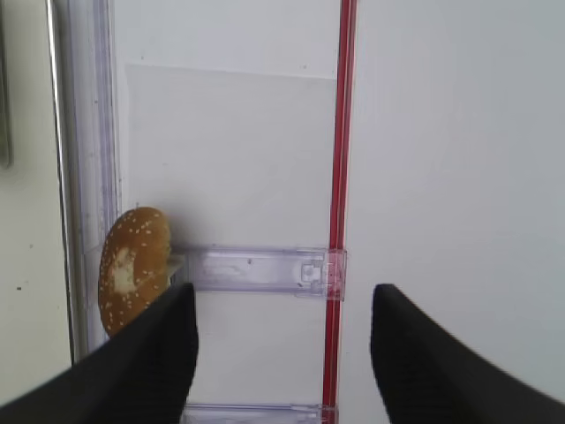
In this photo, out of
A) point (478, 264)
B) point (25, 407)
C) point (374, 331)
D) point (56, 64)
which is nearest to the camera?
point (25, 407)

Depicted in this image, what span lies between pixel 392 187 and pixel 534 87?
115 millimetres

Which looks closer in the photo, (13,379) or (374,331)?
(374,331)

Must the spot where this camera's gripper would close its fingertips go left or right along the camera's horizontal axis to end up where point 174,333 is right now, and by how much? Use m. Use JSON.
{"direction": "left", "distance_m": 0.024}

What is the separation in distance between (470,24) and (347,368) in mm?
266

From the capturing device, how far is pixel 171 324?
98mm

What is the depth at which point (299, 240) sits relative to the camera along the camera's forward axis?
31.5 cm

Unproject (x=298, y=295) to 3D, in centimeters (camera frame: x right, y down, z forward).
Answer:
(1.0, 7.2, 32.2)

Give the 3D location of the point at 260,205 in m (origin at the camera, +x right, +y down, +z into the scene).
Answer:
(-0.017, 0.005, 0.310)

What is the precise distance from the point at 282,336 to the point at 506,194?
19.3 centimetres

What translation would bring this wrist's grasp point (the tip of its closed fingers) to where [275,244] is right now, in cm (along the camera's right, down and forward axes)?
(-0.7, 0.0, 19.6)

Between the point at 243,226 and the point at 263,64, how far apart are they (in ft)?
0.38

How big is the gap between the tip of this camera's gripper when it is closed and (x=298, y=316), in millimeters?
214

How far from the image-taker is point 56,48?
284 millimetres

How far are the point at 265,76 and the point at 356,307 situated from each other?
0.22 m

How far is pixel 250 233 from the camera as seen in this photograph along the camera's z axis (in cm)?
31.4

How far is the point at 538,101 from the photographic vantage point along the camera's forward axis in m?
0.30

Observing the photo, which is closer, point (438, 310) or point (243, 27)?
point (243, 27)

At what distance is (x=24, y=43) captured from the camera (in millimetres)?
289

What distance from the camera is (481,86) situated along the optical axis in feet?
0.97

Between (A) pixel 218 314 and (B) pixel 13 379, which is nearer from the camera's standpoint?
(A) pixel 218 314

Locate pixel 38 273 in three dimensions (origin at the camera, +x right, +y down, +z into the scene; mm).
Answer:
(-180, 55, 318)

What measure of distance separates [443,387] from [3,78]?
0.32 meters

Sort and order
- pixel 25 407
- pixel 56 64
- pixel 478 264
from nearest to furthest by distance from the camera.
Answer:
pixel 25 407 < pixel 56 64 < pixel 478 264

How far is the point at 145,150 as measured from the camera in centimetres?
30.4

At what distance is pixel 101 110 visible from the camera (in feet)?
0.98

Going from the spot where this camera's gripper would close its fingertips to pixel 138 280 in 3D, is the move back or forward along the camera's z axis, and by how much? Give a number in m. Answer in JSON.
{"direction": "forward", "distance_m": 0.121}
